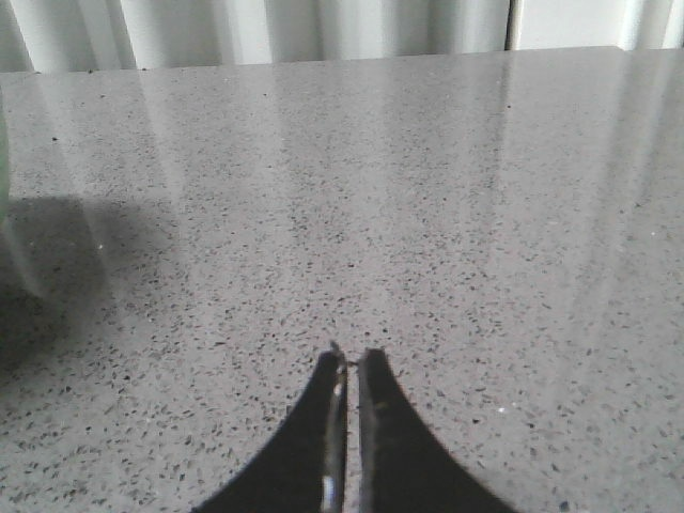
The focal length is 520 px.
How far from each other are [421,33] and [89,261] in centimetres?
47.8

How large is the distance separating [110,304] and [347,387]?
0.579 ft

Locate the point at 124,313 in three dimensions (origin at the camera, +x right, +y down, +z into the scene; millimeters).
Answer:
(-97, 30, 231)

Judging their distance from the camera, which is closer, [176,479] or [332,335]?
[176,479]

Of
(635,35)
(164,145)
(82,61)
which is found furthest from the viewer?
(82,61)

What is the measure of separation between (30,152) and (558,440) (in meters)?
0.415

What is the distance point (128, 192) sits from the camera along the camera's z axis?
33.6 cm

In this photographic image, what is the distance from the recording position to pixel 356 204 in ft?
1.008

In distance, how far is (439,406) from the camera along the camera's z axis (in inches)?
6.99

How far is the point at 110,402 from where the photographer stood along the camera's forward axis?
0.187 metres

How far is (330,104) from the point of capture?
0.476 metres

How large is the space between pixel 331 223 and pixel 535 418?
0.501 ft

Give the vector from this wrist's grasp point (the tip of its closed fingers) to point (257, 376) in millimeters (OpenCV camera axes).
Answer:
(-34, 17, 77)

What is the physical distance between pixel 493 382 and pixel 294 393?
0.070m

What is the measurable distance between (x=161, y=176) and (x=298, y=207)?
0.110m

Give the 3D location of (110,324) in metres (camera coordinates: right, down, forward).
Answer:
(-0.100, 0.034, 0.225)

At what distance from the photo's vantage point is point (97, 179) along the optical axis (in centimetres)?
35.6

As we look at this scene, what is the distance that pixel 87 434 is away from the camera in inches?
6.94

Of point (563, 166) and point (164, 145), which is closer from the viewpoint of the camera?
point (563, 166)

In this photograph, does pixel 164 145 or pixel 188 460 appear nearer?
pixel 188 460

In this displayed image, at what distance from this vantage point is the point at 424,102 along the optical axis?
46.4 cm

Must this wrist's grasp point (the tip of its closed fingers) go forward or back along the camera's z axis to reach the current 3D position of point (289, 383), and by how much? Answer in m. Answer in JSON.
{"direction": "forward", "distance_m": 0.073}

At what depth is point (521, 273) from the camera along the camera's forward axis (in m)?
0.241

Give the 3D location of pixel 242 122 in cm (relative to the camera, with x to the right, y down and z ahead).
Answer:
(-8.8, -10.4, 44.4)

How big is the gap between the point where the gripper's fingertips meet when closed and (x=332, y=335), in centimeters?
9.4

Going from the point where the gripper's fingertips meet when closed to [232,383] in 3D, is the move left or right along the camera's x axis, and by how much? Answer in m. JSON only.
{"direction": "left", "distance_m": 0.042}

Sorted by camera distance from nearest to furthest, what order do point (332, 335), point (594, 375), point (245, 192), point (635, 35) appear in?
point (594, 375), point (332, 335), point (245, 192), point (635, 35)
